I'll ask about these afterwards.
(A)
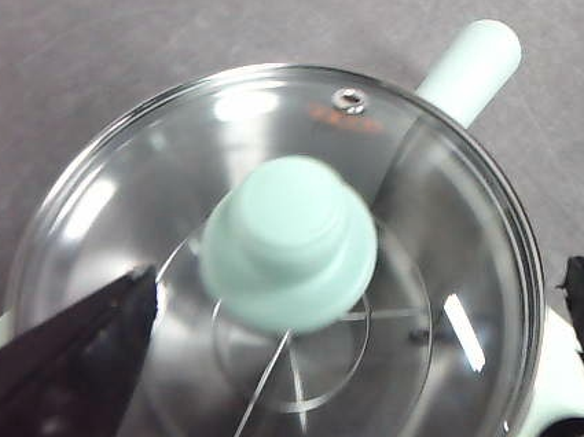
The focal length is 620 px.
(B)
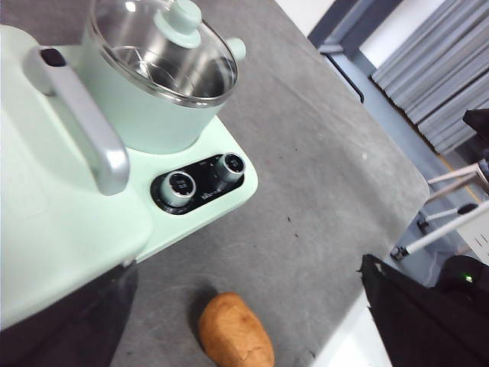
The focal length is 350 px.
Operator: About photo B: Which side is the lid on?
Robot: Left.
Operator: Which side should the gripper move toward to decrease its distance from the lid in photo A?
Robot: Right.
